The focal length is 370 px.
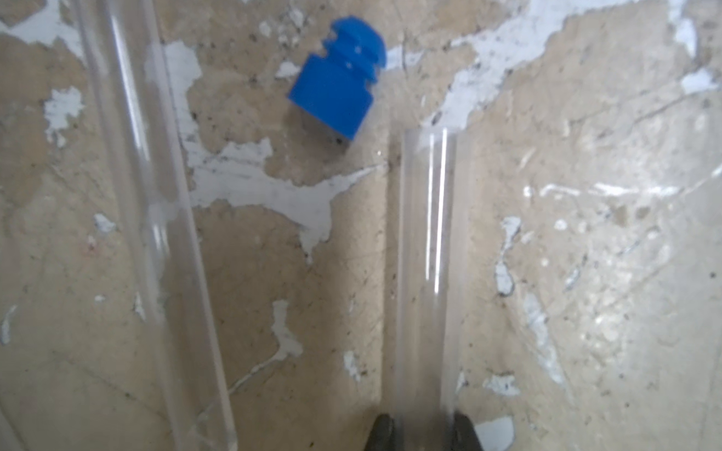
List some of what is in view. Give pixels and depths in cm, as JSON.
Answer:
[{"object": "loose stopper", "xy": [339, 75], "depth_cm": 8.0}, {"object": "worktop", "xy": [694, 303], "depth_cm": 7.3}]

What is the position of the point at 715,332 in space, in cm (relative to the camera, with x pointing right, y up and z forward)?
(8.2, -2.3, 7.2)

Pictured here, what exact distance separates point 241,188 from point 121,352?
6.1cm

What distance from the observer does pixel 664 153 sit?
0.232 feet

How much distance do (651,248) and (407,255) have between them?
0.056 metres

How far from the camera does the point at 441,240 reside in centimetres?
8.7

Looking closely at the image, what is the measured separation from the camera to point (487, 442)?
92 mm

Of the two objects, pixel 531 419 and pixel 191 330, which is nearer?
pixel 531 419

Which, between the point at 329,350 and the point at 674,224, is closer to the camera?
the point at 674,224

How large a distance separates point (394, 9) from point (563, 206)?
0.186ft

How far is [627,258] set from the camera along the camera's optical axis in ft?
0.249

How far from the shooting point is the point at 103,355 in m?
0.122

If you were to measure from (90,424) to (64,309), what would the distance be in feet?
0.114

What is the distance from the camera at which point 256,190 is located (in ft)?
0.327

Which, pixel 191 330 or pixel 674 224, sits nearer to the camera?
pixel 674 224

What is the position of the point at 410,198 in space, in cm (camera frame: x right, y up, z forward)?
(1.3, 0.6, 8.8)

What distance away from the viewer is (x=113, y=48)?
0.105 m

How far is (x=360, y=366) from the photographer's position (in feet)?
0.326
